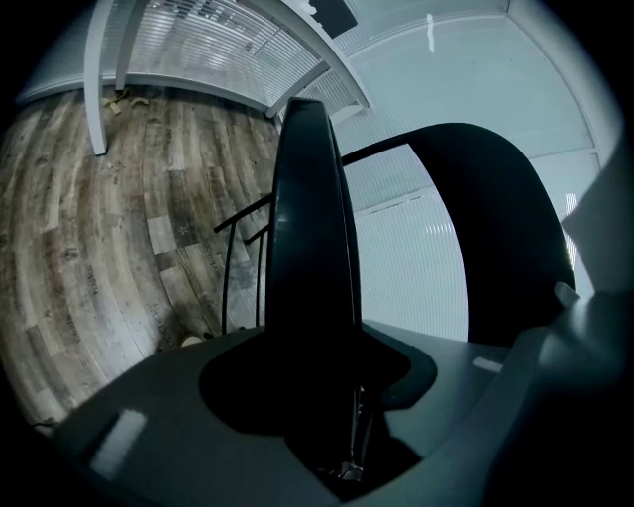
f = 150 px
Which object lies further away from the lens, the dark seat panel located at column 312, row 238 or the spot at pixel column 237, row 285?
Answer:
the spot at pixel column 237, row 285
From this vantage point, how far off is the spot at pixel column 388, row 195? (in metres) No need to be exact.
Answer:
0.83m
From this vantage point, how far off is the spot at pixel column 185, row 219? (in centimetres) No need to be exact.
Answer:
51cm
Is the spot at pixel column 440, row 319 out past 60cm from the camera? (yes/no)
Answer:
yes
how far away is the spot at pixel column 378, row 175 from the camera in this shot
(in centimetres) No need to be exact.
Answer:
83cm
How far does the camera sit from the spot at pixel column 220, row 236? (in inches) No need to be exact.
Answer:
25in
